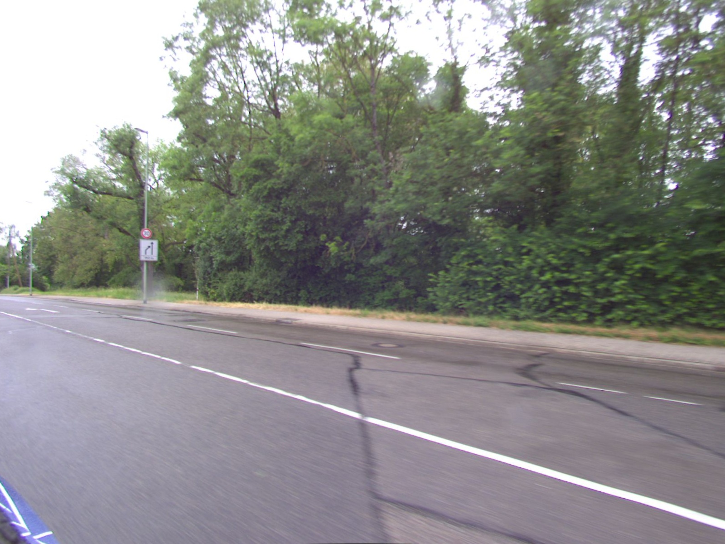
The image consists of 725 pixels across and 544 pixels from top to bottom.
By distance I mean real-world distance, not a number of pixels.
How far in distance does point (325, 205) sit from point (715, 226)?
639 inches

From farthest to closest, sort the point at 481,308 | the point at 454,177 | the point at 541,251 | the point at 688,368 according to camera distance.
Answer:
the point at 454,177 > the point at 481,308 > the point at 541,251 > the point at 688,368

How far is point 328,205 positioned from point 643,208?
15.0m

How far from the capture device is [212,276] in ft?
91.6

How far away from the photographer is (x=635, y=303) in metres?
11.9

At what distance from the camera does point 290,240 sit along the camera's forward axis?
69.8 feet

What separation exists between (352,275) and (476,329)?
35.2 feet

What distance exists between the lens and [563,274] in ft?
41.1

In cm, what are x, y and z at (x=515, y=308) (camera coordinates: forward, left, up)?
(1461, -495, -114)

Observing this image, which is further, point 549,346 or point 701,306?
point 701,306

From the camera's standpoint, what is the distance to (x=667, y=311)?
452 inches

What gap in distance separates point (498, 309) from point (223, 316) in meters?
11.6

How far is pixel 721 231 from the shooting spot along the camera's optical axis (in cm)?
1061

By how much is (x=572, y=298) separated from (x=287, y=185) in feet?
44.8

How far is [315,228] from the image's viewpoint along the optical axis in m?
23.5

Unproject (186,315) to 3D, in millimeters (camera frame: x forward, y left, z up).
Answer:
(21416, 8312, -1992)

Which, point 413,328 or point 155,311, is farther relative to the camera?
point 155,311

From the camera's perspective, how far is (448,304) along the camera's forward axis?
16390 millimetres

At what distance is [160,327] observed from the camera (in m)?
14.8

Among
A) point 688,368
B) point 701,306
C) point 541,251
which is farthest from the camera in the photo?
point 541,251

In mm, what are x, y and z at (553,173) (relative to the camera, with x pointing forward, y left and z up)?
(14695, -6238, 3120)

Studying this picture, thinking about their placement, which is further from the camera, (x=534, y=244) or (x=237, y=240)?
(x=237, y=240)

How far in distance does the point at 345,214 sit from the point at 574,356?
17087 mm
